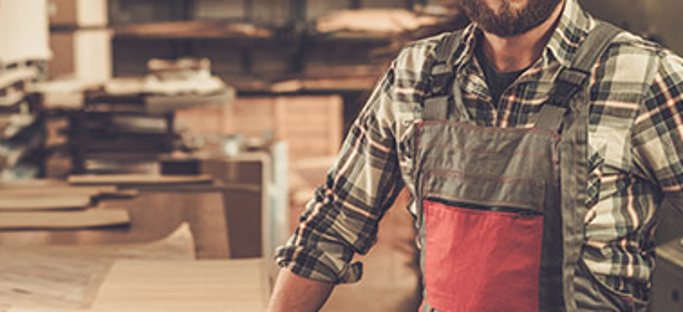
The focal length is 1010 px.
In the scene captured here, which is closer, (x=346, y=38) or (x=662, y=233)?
(x=662, y=233)

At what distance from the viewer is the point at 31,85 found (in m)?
5.30

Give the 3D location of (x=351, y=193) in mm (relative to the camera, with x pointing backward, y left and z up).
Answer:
(-1491, -15, -56)

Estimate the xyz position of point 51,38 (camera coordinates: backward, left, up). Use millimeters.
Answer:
(-6443, 1860, 753)

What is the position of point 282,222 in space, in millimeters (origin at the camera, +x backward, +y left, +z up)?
(-4918, 285, -324)

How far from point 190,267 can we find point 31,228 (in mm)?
600

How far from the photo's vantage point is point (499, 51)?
1412 mm

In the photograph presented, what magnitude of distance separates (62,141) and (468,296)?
4.43 m

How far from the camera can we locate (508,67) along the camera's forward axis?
1411 millimetres

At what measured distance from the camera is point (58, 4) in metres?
6.58

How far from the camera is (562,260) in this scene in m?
1.28

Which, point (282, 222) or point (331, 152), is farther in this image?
point (331, 152)

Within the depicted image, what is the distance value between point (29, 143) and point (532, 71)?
4487mm

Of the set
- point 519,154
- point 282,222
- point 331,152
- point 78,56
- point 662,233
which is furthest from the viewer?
point 331,152

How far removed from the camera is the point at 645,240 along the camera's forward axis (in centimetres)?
135

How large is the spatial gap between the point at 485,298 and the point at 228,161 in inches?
112

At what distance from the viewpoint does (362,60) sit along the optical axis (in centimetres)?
957

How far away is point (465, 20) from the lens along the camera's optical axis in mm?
3909

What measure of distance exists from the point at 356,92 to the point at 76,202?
241 inches

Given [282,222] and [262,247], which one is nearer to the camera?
[262,247]

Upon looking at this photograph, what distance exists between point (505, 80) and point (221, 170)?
2.75m

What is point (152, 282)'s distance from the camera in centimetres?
191

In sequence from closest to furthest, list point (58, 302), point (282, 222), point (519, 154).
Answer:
point (519, 154)
point (58, 302)
point (282, 222)
